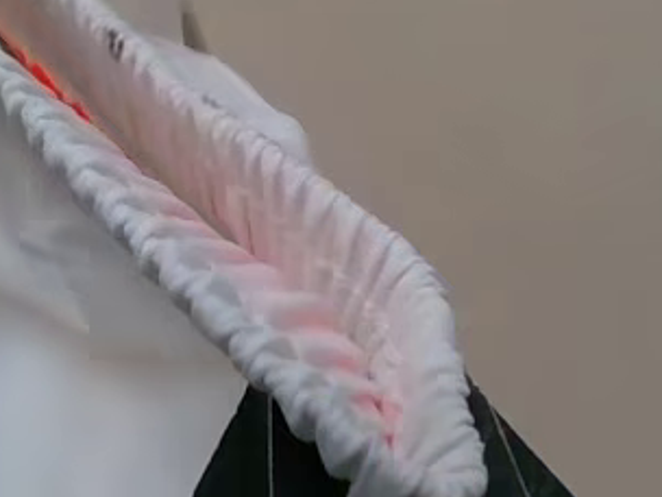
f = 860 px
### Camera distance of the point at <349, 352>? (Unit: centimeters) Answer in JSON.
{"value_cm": 7.4}

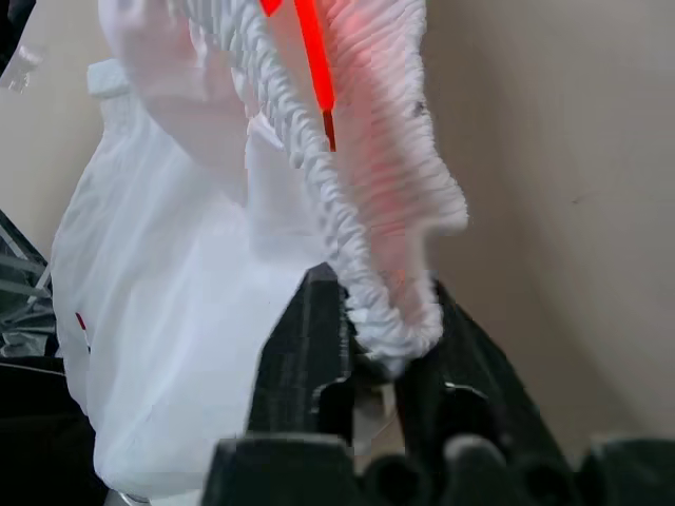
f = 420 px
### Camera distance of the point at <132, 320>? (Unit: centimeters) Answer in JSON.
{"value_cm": 19.2}

